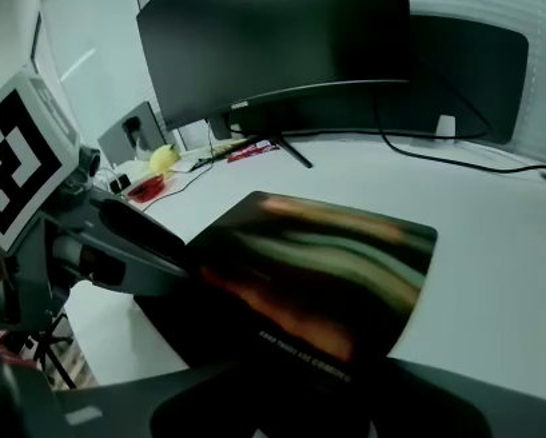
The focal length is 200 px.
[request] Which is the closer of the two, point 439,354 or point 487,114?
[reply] point 439,354
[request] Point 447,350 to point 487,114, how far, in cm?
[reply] ~44.8 centimetres
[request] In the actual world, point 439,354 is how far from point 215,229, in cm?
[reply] ~24.3 centimetres
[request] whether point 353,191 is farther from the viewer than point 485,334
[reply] yes
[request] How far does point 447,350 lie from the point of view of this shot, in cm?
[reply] ~6.8 centimetres
